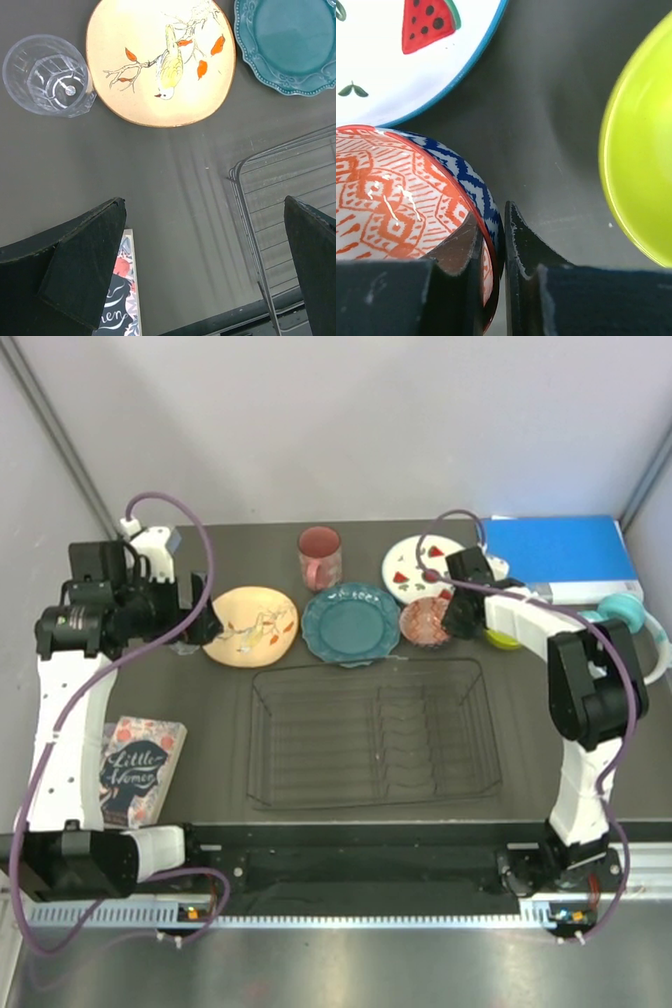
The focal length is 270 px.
To be in line with the cream-yellow floral plate near (159, 63), the fingertips should slide six centimetres left.
Moving straight along its axis, the tool tip reaches the level of the cream-yellow floral plate near (159, 63) after twenty-eight centimetres.
